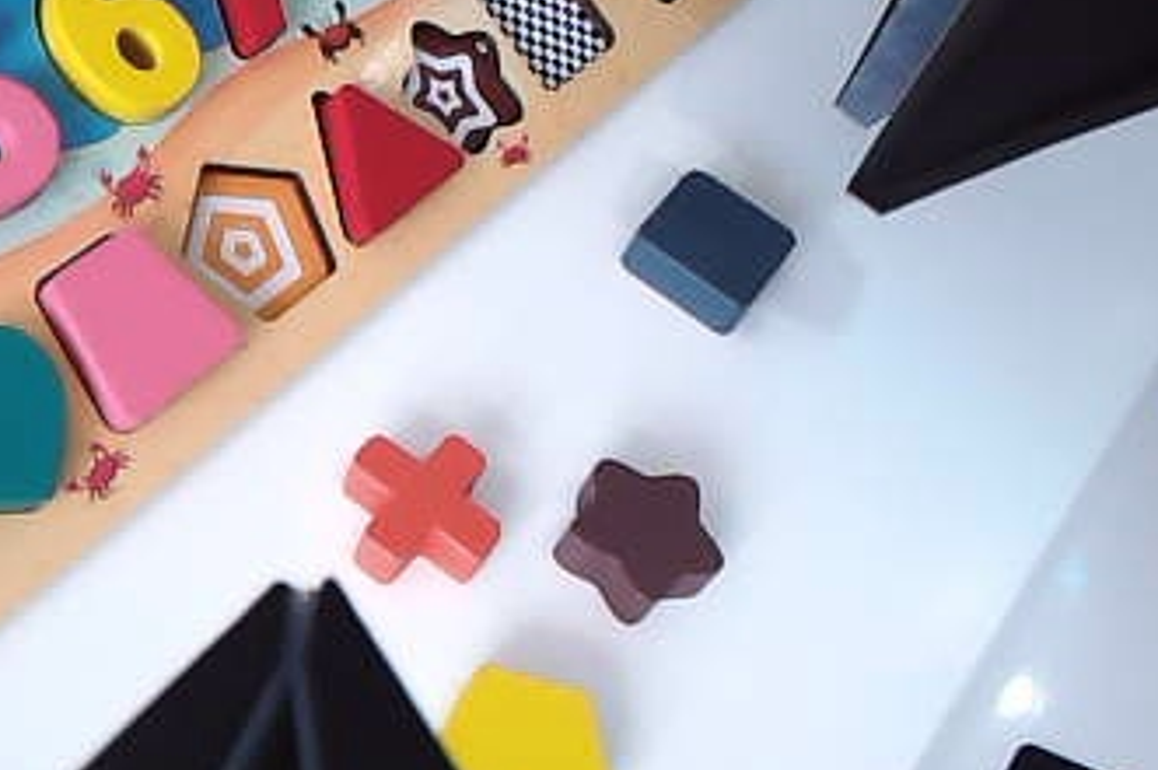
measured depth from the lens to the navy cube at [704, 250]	39.5 cm
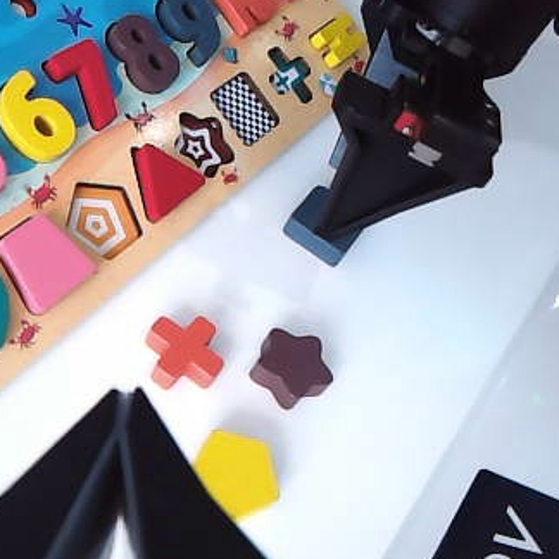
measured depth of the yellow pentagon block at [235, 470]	34.6 cm
